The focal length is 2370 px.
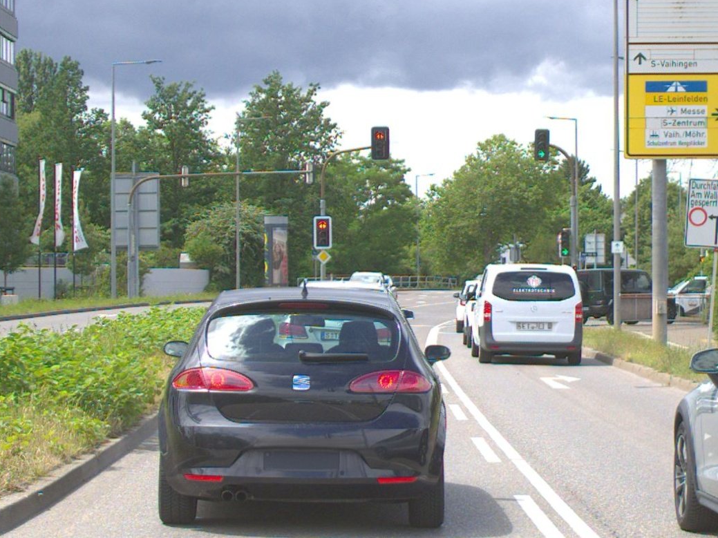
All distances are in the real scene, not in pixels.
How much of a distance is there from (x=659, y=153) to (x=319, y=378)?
120 feet

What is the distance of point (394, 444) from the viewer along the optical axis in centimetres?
1336

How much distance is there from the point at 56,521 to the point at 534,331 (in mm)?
28636

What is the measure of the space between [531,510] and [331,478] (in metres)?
2.71

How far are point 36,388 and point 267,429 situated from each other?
22.6 feet

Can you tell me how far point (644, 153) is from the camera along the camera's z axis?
4875 centimetres

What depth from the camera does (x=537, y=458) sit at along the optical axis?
20.1 meters

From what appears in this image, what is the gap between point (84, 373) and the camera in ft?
66.6

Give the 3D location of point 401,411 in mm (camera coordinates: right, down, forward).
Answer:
(239, 809, 13532)

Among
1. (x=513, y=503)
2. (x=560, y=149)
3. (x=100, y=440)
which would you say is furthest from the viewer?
(x=560, y=149)

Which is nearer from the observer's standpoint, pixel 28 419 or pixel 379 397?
pixel 379 397

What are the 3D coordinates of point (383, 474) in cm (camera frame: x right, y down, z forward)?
(14, 115, 1331)

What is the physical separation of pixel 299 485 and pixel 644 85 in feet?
119

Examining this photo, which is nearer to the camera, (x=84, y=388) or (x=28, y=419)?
(x=28, y=419)

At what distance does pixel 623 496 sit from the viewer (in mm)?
16778

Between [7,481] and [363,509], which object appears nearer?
[363,509]

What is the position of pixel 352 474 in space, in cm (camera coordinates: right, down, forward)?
(-4, 116, 1340)

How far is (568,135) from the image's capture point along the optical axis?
2861 inches

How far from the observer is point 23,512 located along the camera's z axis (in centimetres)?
1372

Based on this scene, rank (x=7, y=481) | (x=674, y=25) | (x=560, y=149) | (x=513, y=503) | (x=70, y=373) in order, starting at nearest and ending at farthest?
(x=7, y=481), (x=513, y=503), (x=70, y=373), (x=674, y=25), (x=560, y=149)

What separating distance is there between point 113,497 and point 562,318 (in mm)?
27076

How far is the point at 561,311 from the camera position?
4263 centimetres

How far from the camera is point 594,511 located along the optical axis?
1571cm
